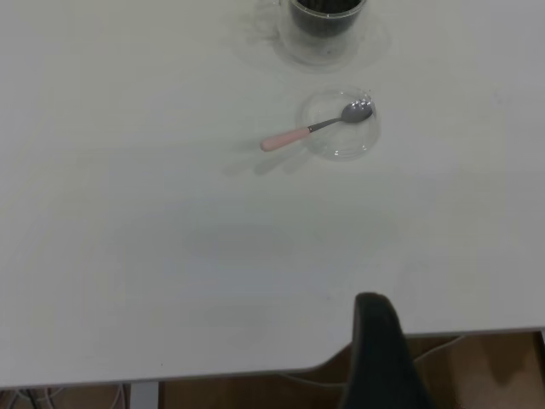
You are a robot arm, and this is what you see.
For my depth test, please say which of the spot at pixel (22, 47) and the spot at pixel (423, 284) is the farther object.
It's the spot at pixel (22, 47).
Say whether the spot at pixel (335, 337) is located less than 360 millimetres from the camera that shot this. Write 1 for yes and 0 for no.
0
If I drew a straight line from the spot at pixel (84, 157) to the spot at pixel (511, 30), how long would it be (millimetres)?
It comes to 505 millimetres.
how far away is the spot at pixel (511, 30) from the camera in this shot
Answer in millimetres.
Maybe 623 millimetres.
